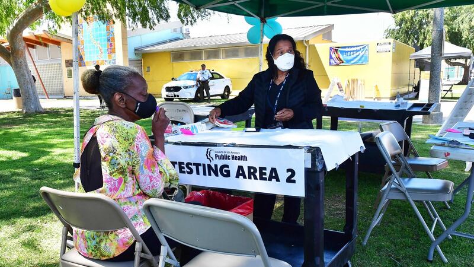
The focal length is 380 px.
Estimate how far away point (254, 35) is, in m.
7.242
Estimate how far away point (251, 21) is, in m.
7.035
